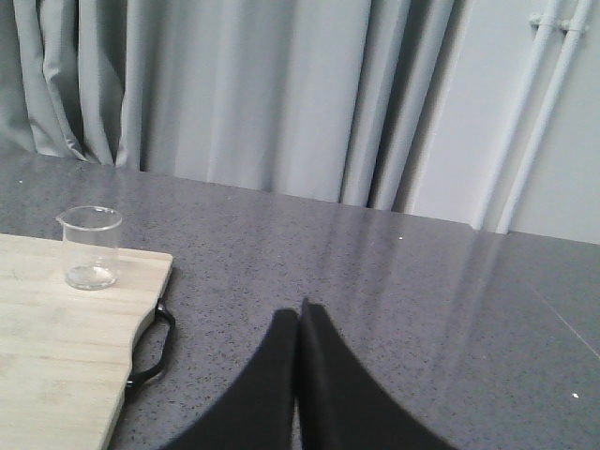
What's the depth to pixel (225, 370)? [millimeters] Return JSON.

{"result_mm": 365}

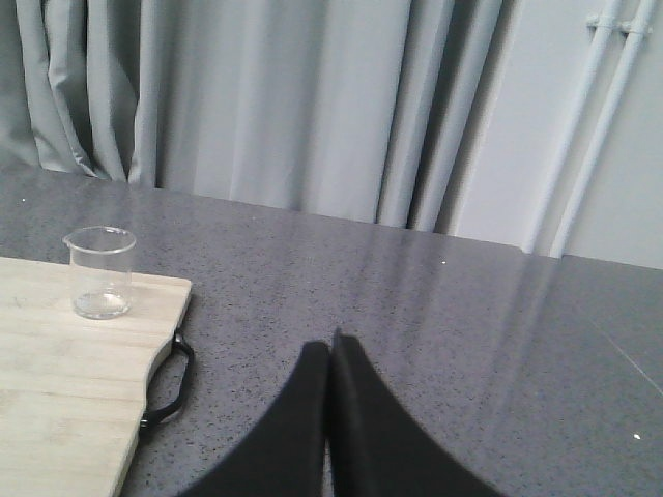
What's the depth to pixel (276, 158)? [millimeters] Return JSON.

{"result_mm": 769}

